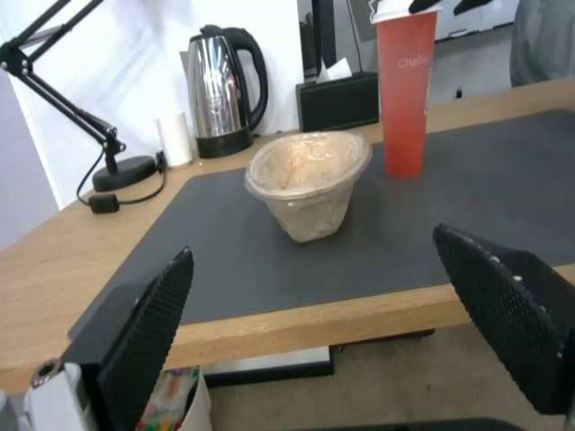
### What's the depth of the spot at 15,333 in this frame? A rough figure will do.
11 inches

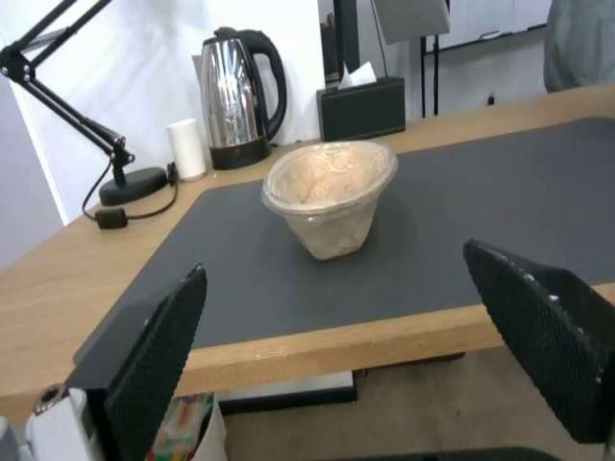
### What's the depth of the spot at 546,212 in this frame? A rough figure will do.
13 inches

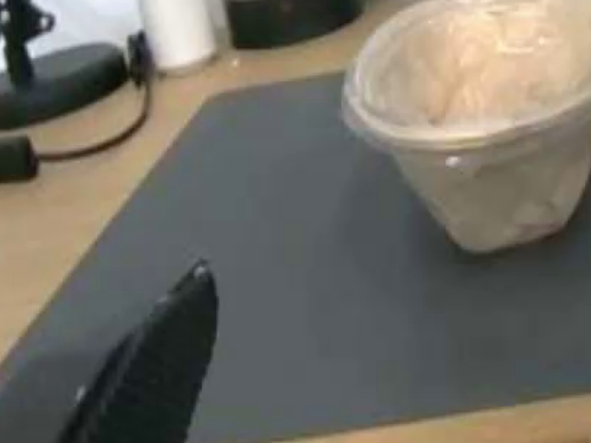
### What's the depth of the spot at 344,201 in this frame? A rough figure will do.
16 inches

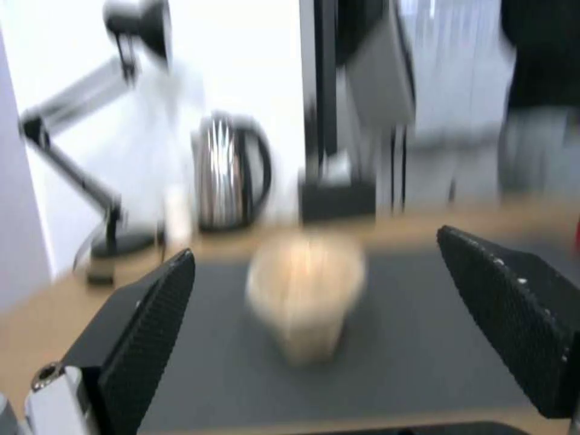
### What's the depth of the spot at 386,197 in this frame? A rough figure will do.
107 inches

